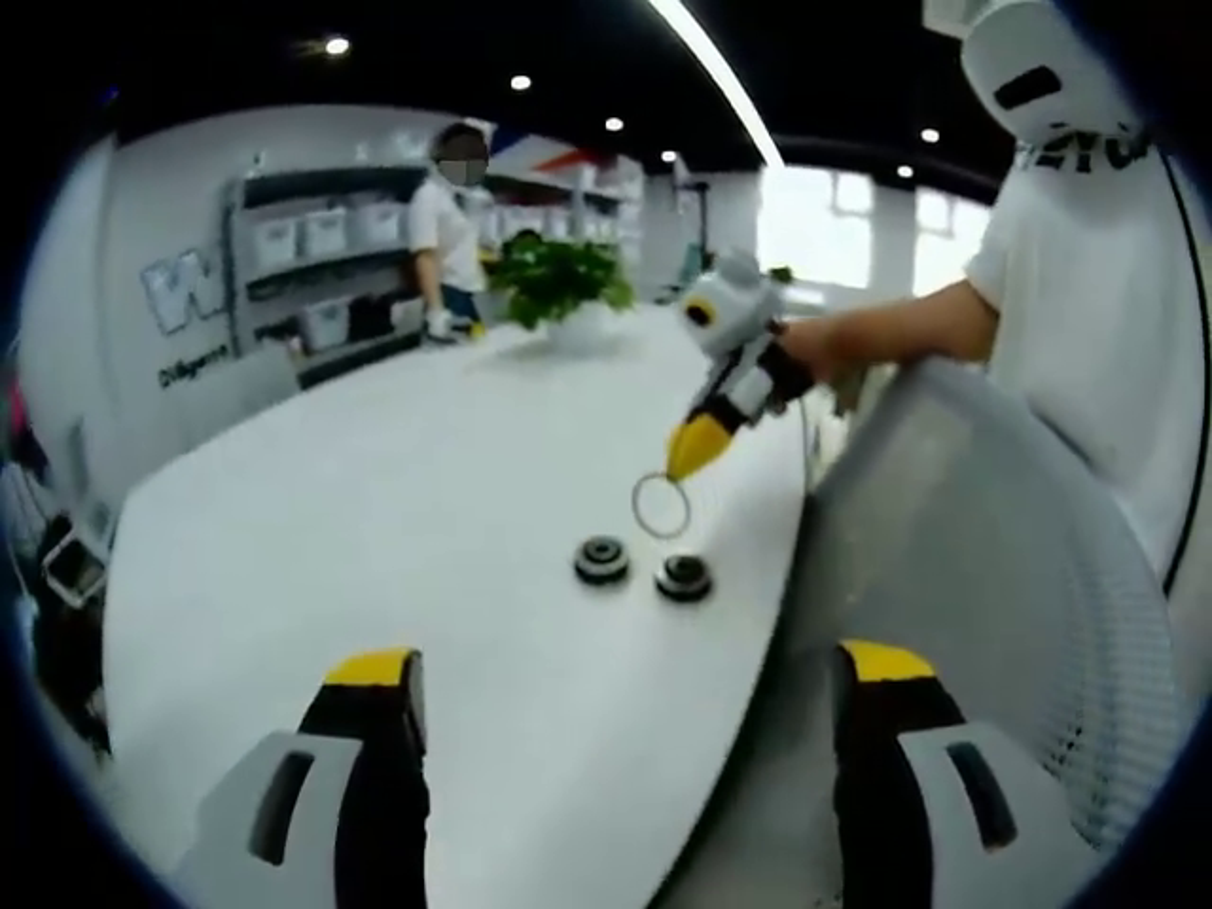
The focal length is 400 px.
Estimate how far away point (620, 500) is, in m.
0.40
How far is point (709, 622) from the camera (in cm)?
26.1
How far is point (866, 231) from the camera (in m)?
3.56
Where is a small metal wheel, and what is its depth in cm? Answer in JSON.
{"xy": [599, 563], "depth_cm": 29.1}
